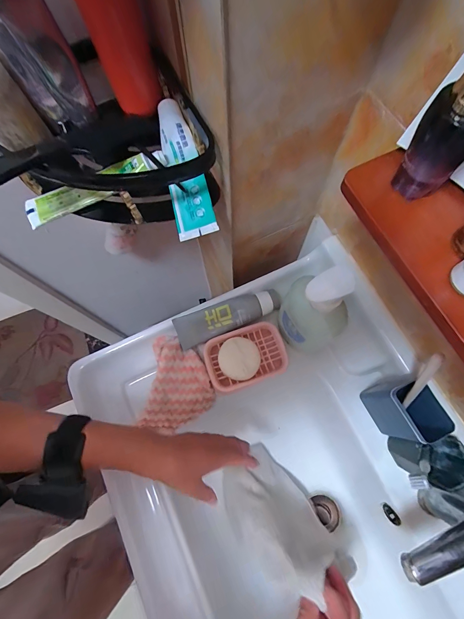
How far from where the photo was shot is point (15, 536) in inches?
17.82

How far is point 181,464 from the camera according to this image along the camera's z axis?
35.4cm

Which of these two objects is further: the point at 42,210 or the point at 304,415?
the point at 304,415

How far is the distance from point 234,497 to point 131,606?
86.5cm

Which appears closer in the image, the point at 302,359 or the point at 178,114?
the point at 178,114

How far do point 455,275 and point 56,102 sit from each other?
0.435 m

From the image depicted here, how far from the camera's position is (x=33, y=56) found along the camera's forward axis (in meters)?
0.289

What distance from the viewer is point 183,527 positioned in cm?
51.8

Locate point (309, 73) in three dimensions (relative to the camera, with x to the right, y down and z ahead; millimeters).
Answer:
(71, -218, 277)

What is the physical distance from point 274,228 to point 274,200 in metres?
0.061

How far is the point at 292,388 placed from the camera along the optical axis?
55.0cm

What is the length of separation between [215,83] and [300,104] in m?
0.089

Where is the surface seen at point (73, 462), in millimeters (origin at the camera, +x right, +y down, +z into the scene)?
(-169, 163, 319)

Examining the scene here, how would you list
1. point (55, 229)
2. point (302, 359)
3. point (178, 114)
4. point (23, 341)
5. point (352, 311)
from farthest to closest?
1. point (23, 341)
2. point (55, 229)
3. point (302, 359)
4. point (352, 311)
5. point (178, 114)

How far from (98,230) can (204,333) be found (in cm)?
43.1

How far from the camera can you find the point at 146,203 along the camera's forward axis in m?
0.354

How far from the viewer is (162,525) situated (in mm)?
517

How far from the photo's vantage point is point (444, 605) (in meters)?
0.434

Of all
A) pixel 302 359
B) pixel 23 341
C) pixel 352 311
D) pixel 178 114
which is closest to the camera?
pixel 178 114

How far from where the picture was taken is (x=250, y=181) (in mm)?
372

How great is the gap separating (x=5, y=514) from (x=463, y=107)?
0.681 meters

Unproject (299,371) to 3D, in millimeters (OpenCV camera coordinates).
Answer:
(122, 111, 537)
